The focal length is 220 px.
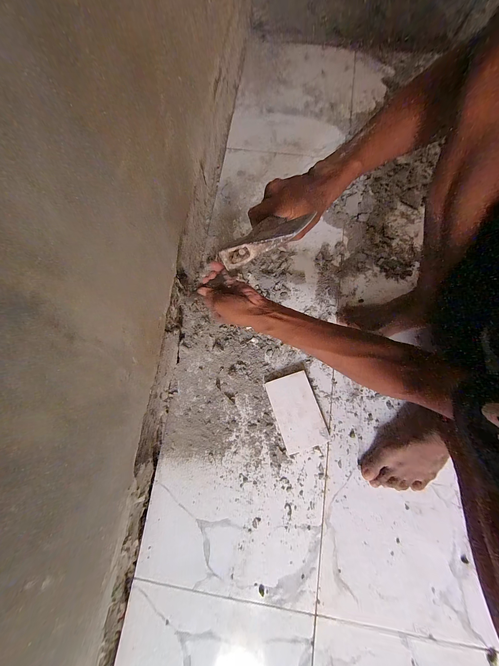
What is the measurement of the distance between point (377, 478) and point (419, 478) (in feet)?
0.25

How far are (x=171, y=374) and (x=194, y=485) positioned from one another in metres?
0.22

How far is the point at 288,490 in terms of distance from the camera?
1.381 ft

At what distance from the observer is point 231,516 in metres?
0.41

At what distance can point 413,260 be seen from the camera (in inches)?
19.83

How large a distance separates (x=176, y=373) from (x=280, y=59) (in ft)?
3.03

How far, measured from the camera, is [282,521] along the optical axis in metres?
0.41

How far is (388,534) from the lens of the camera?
40.4 centimetres

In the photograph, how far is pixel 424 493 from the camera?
1.366 feet

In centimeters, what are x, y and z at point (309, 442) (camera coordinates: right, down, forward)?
(11.7, 21.3, 42.8)

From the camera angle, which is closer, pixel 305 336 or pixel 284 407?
pixel 305 336

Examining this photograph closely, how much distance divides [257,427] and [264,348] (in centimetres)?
16.2

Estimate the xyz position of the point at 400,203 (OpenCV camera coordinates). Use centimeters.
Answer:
(37.2, -32.1, 54.0)

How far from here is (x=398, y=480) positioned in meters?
0.41

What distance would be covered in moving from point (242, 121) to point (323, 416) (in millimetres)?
792

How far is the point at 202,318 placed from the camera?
49.6 centimetres

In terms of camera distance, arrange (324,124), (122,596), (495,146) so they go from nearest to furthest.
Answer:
(495,146) → (122,596) → (324,124)

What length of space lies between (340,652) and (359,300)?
619 mm

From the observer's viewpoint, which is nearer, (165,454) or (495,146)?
(495,146)

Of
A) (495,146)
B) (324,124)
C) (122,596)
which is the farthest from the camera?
(324,124)

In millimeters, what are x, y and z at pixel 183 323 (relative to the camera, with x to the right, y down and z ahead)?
(-148, -21, 494)

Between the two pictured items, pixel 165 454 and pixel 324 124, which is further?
pixel 324 124

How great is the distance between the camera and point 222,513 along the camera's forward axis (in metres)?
0.41
